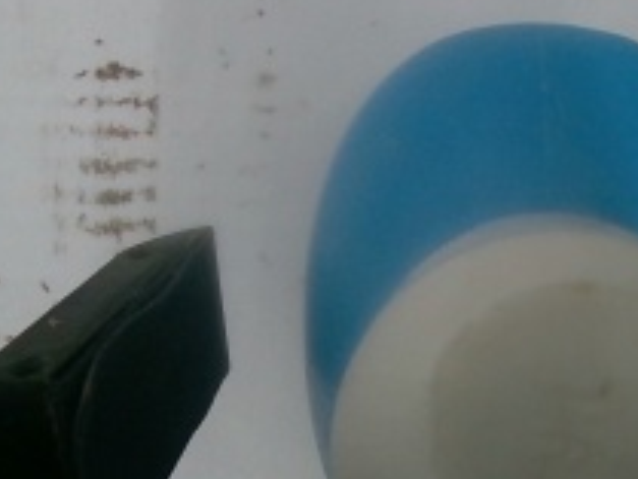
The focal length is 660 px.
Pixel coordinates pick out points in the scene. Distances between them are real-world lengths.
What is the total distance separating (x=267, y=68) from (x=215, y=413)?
13.0 centimetres

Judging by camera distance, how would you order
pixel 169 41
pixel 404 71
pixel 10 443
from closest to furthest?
pixel 10 443
pixel 404 71
pixel 169 41

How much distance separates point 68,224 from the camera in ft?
0.866

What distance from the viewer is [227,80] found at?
9.43 inches

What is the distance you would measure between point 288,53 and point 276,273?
0.078m

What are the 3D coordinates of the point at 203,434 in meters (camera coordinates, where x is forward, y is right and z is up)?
(0.265, -0.042, -0.074)

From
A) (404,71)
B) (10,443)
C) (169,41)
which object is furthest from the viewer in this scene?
(169,41)

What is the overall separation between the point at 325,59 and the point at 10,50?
115 mm

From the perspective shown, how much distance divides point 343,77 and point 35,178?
4.76 inches

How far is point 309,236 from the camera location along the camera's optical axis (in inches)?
9.52

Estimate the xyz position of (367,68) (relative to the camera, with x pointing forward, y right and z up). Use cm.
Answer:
(22.7, 1.7, 5.9)

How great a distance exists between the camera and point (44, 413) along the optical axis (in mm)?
68

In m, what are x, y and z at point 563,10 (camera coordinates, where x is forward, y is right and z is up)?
(0.208, 0.081, 0.076)

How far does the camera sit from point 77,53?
0.251m

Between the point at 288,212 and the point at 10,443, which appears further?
the point at 288,212

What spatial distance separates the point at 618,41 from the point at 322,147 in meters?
0.106

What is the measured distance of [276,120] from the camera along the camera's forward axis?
23.8cm

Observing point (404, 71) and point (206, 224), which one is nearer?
point (404, 71)

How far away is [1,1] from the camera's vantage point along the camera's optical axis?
25.5 cm

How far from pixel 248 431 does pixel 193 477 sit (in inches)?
1.16

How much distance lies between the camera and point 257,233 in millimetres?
247

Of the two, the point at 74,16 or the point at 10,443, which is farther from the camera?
the point at 74,16

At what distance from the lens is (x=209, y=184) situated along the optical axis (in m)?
0.248
